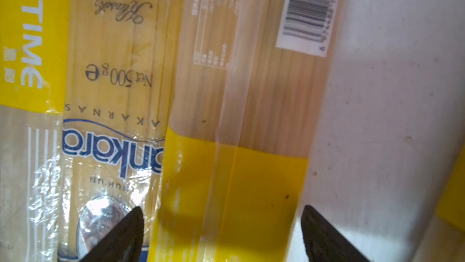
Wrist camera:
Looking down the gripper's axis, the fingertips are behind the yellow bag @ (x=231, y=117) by 16 mm.
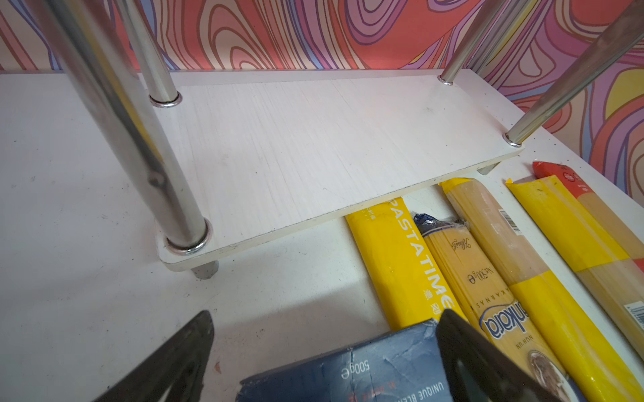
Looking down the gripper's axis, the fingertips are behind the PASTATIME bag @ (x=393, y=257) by 125 mm.
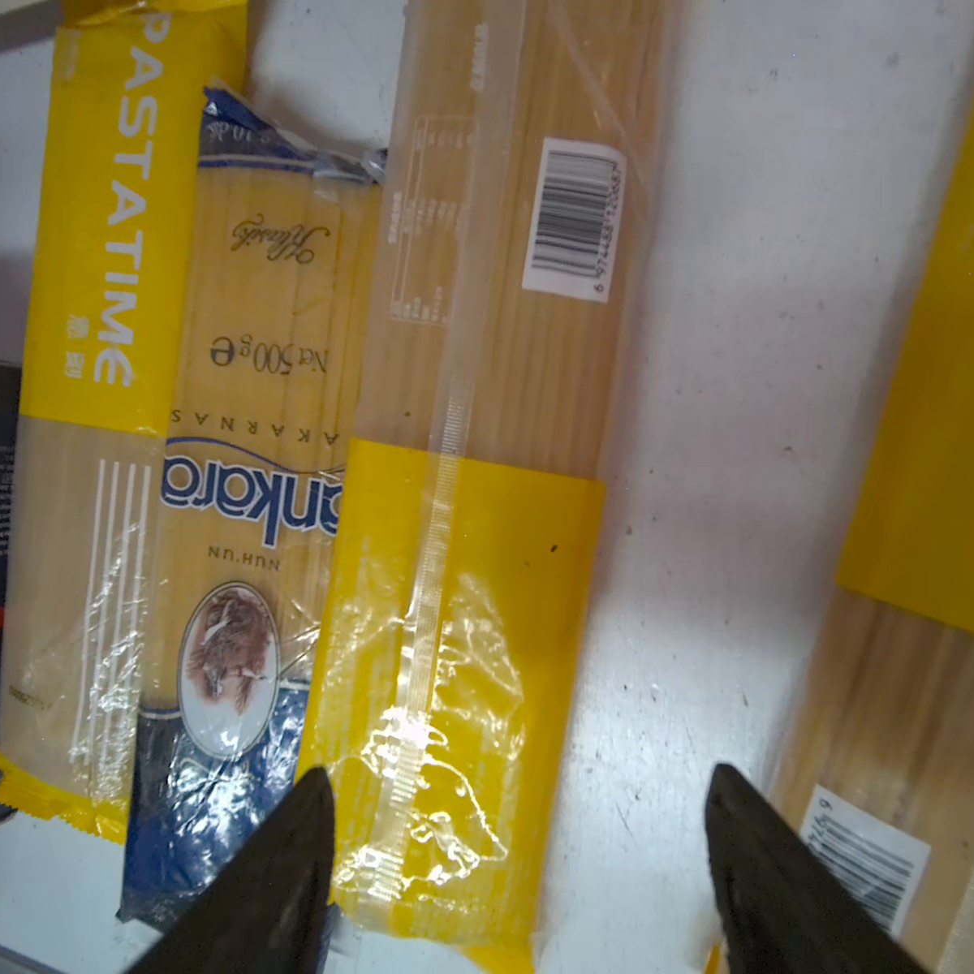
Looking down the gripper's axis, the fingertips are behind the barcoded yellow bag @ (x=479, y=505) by 75 mm.
